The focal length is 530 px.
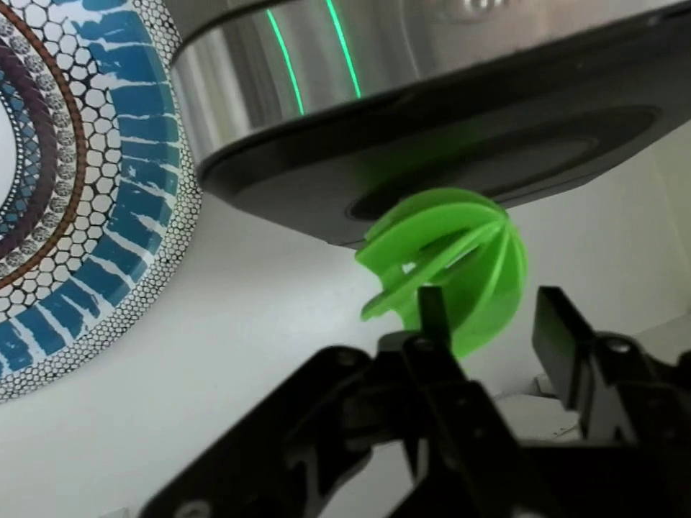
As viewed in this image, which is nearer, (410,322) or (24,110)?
(410,322)

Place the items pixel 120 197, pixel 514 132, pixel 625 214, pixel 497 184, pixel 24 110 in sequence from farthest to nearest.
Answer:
1. pixel 625 214
2. pixel 120 197
3. pixel 24 110
4. pixel 497 184
5. pixel 514 132

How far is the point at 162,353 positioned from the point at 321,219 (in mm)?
340

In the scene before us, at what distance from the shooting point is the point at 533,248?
0.63 metres

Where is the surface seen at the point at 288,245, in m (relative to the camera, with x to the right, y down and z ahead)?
(-0.055, -0.013, 0.524)

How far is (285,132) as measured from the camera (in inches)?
4.69

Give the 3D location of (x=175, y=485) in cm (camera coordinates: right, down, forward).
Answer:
(-2.6, 3.5, 8.5)

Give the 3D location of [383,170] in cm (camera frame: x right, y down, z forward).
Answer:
(1.1, -2.5, 15.0)

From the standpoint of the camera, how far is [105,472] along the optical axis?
0.47 metres

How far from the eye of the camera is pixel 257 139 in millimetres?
121

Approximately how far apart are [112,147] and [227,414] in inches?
9.88

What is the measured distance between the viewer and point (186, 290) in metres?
0.49

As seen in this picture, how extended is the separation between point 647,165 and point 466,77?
712 mm

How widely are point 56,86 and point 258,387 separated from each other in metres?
0.29

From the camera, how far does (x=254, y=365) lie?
0.51 m

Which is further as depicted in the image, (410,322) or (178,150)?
(178,150)

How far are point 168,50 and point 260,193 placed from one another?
1.061 ft

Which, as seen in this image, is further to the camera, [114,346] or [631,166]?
[631,166]

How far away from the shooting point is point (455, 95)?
115mm

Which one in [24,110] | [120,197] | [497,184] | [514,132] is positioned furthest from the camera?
[120,197]

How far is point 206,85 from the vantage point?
12.4 centimetres

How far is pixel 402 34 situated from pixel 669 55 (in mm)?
63

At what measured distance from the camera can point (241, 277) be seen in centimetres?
50.8
